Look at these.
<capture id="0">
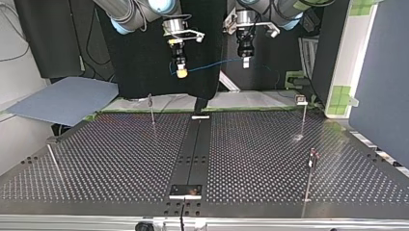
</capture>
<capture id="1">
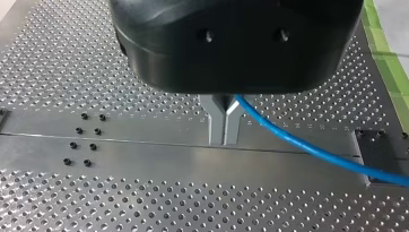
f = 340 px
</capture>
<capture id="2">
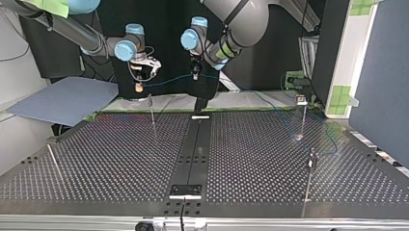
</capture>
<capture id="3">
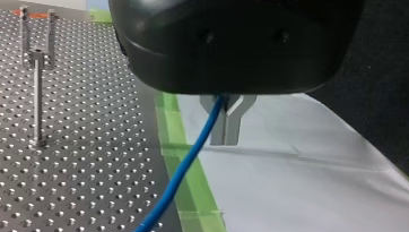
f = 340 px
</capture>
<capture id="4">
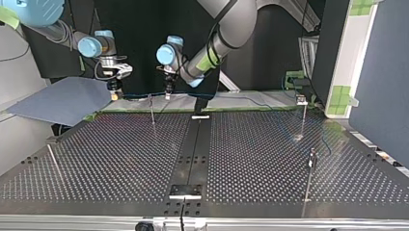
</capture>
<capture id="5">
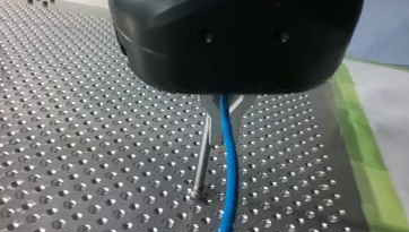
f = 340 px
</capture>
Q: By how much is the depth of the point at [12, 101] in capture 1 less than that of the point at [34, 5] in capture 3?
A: 15.0 centimeters
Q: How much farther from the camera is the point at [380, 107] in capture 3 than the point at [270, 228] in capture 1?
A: 20.2 centimeters
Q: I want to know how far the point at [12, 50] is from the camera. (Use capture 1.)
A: 68.0 centimeters
